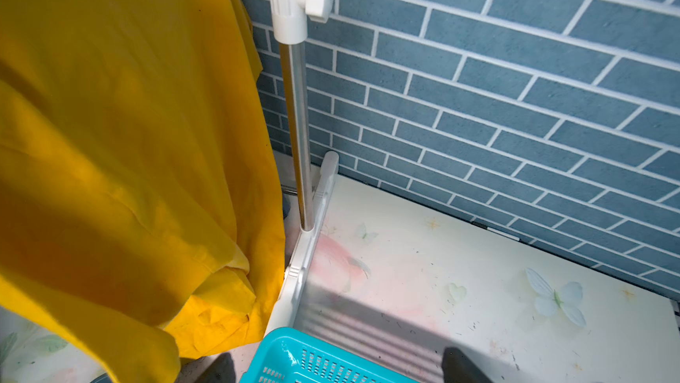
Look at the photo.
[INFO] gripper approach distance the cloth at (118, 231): 6.9 centimeters
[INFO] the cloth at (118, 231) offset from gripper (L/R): 12.7 centimeters to the left
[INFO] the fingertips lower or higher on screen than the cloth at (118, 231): lower
